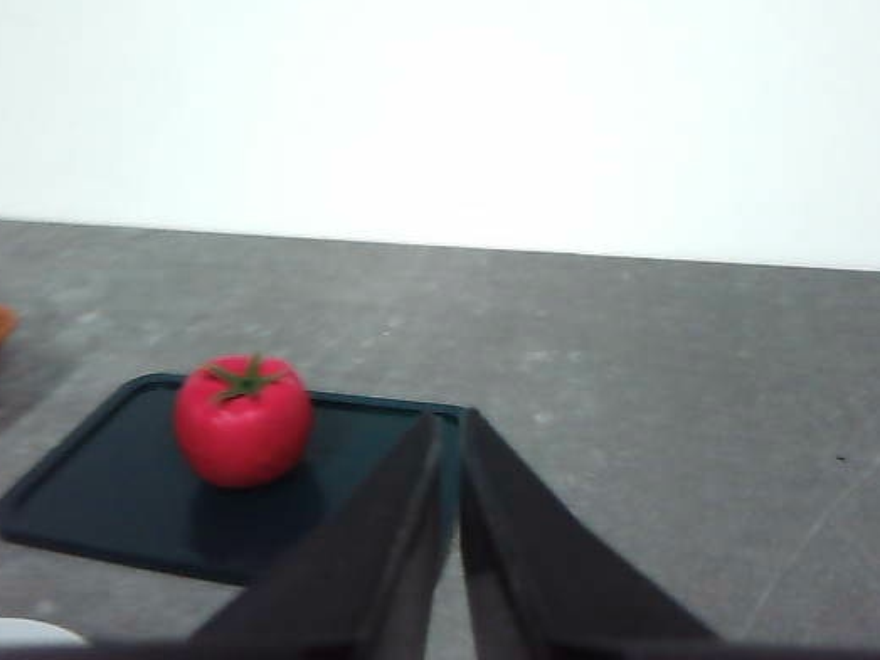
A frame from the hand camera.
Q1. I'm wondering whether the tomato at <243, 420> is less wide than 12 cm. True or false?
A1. true

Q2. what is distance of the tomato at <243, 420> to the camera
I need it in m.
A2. 0.432 m

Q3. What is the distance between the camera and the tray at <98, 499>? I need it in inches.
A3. 17.9 in

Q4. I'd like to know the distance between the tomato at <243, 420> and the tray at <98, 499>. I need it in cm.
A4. 10.8 cm

